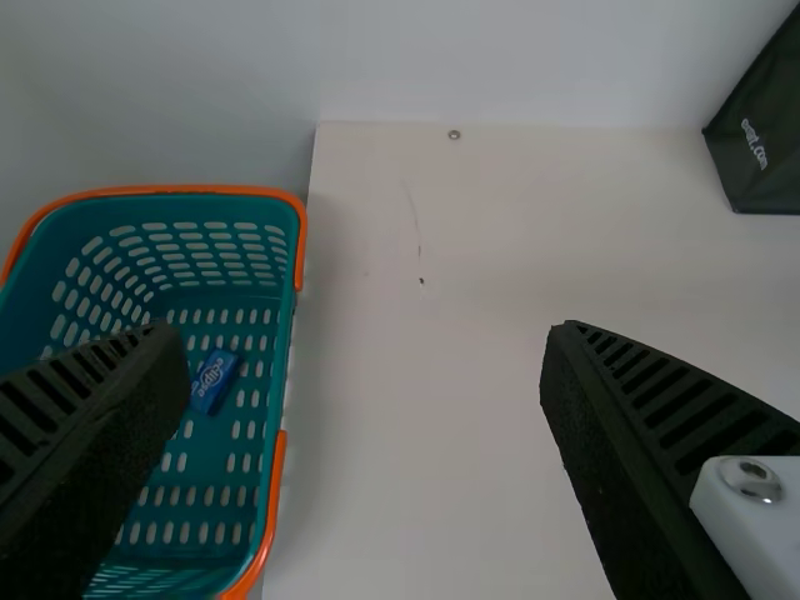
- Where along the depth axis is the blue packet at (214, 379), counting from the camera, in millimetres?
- 576 mm
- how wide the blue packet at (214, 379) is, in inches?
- 1.5 in
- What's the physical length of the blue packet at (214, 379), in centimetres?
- 7.6 cm
